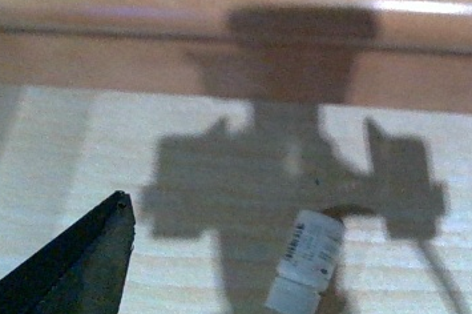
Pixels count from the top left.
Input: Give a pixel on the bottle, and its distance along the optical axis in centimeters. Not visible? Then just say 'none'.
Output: (x=305, y=265), 30.5 cm
